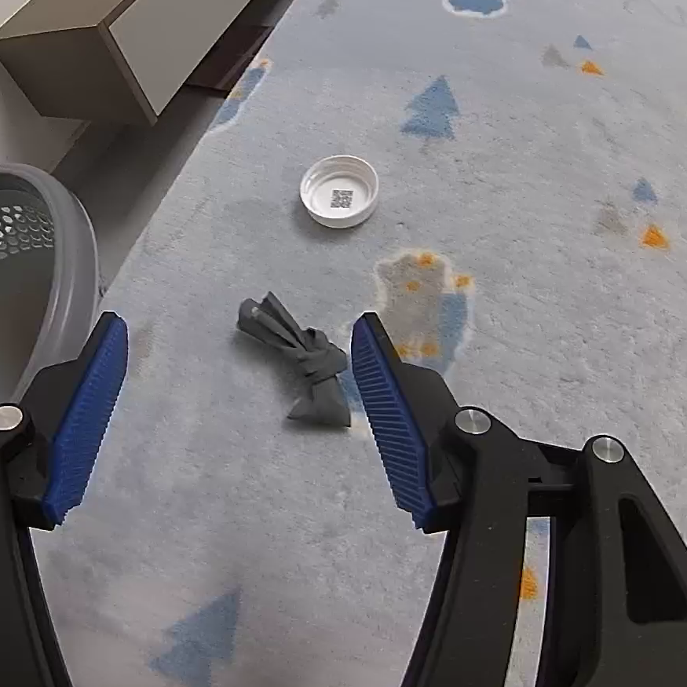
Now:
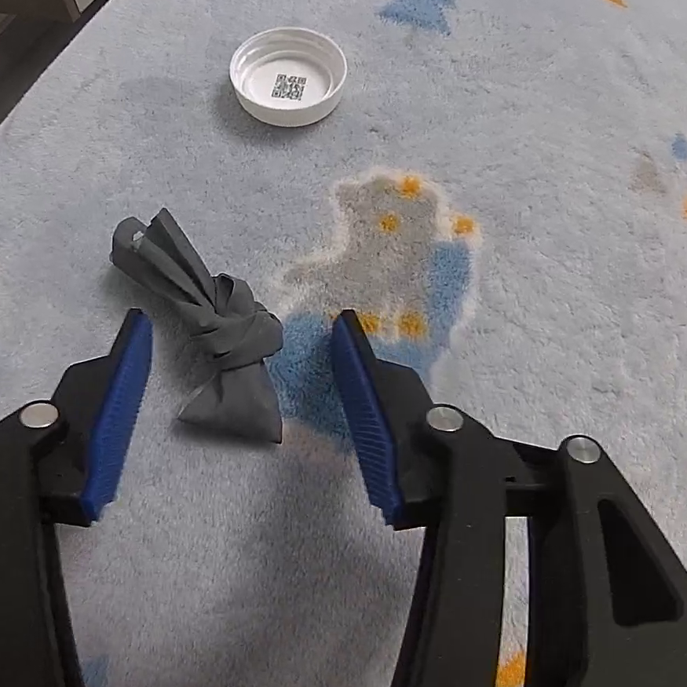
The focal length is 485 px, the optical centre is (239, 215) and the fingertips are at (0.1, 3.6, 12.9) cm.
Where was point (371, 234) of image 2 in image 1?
[401, 294]
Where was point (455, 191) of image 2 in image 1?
[457, 258]
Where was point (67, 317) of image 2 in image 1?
[208, 365]
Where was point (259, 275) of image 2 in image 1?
[332, 327]
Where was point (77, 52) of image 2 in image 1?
[187, 181]
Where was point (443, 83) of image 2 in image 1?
[449, 180]
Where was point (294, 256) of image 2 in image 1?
[352, 313]
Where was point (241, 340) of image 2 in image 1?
[322, 364]
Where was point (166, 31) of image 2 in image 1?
[251, 162]
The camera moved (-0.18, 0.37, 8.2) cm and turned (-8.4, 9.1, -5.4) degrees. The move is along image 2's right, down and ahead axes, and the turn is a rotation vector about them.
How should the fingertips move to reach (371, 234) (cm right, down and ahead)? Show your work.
Match in image 1: (401, 294)
Lens distortion: too large to triangulate
Depth ~ 13.8 cm
Right of the camera ~ 3.9 cm
Down from the camera ~ 0.6 cm
From the fingertips = (right, down, depth) - fingertips = (3.9, 0.6, 13.8) - (0.1, 3.6, 12.9) = (3.8, -3.0, 0.9) cm
Between the fingers? no
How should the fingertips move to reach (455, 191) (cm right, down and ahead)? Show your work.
Match in image 1: (457, 258)
Lens distortion: significant, but it mostly cancels in the depth
With the camera's turn undone = (457, 258) rotated by (8.4, -9.1, 5.4) degrees = (368, 202)
Parallax in x = 368 - 455 = -87 px
Pixels from centre = 368 - 239 = 129 px
Depth = (focal length * move right - pixels from centre * move ahead) / parallax = (485 * (-0.18) - 129 * 8.2) / (-87) = (-87.3 - 1057.8) / (-87) = -1145.1 / (-87) = 13.2 cm
Right of the camera ~ 6.3 cm
Down from the camera ~ -0.7 cm
From the fingertips = (right, down, depth) - fingertips = (6.3, -0.7, 13.2) - (0.1, 3.6, 12.9) = (6.2, -4.3, 0.3) cm
Between the fingers? no
